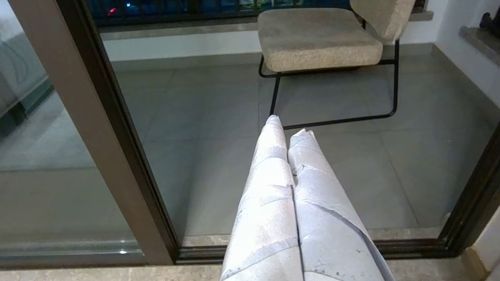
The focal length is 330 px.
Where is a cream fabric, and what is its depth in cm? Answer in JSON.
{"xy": [314, 38], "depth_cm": 152.0}
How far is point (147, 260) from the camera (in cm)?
109.0
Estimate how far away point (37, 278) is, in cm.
108.7
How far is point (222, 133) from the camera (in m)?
1.685
